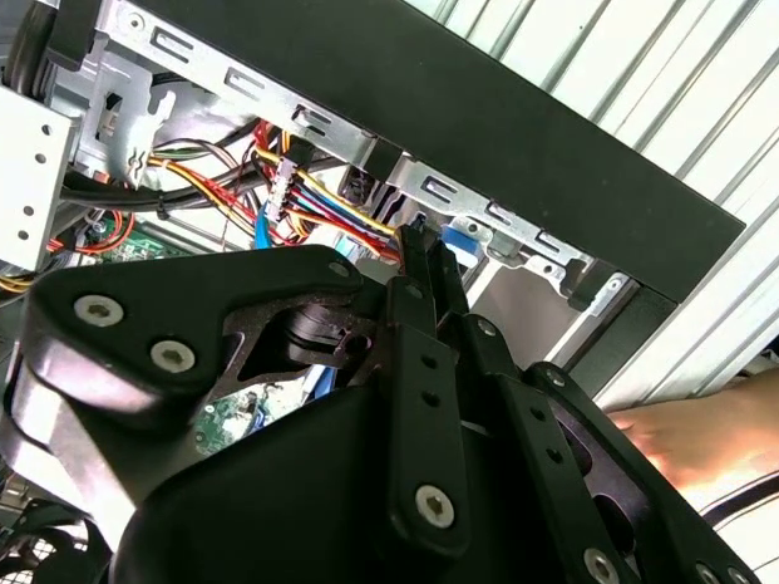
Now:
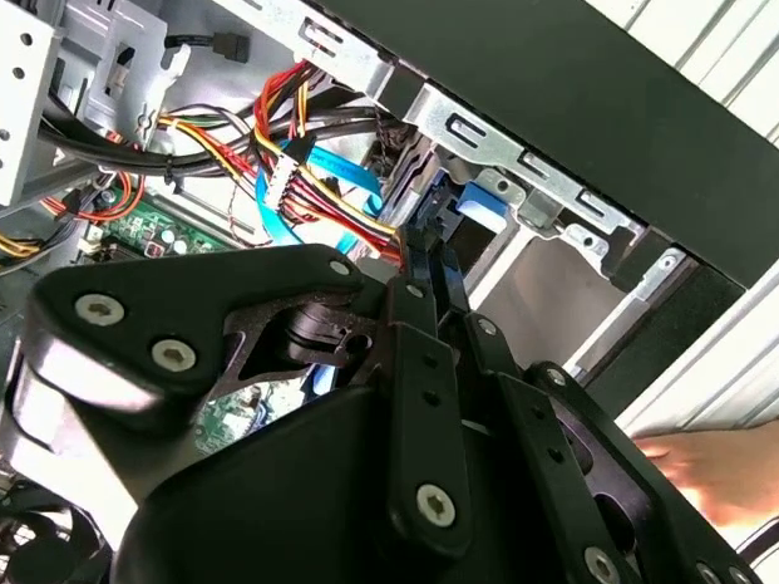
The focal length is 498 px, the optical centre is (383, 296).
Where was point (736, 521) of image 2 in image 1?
[693, 483]
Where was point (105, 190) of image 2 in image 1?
[96, 222]
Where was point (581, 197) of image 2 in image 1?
[539, 237]
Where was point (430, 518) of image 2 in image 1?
on the gripper
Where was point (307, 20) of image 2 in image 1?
[300, 107]
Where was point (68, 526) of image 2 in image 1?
[83, 537]
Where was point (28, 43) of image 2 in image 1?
[48, 133]
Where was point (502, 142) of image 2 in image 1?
[471, 197]
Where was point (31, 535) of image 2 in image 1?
[50, 549]
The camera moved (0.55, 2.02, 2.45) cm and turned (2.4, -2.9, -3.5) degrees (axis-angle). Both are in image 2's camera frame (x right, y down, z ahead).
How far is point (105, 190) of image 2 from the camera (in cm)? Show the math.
In image 1: (96, 222)
Lens distortion: small
With the camera's turn undone = (96, 222) rotated by (-2.4, 2.9, 3.5) degrees = (134, 229)
Parallax in y = 229 - 190 = 39 px
Pixels from centre = 229 - 296 = -67 px
Depth = (focal length * move down - pixels from centre * move ahead) / parallax = (498 * 2.02 - (-67) * 2.45) / 39 = (1005.96 - (-164.15)) / 39 = 1170.11 / 39 = 30.0 cm
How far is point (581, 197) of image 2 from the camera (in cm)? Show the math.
In image 1: (539, 237)
Lens distortion: small
With the camera's turn undone = (539, 237) rotated by (-2.4, 2.9, 3.5) degrees = (569, 268)
Parallax in y = 268 - 197 = 71 px
Pixels from centre = 268 - 296 = -28 px
Depth = (focal length * move down - pixels from centre * move ahead) / parallax = (498 * 2.02 - (-28) * 2.45) / 71 = (1005.96 - (-68.6)) / 71 = 1074.56 / 71 = 15.1 cm
